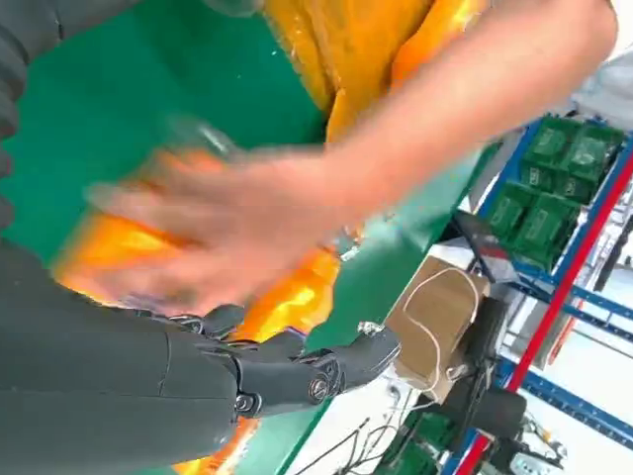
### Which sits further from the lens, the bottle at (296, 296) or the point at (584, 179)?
The point at (584, 179)

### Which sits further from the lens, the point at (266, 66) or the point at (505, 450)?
The point at (505, 450)

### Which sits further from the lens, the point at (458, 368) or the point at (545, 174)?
The point at (545, 174)

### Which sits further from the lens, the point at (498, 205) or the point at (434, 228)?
The point at (498, 205)

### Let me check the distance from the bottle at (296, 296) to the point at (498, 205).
2.54 m

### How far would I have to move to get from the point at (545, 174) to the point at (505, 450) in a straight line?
2.58 m

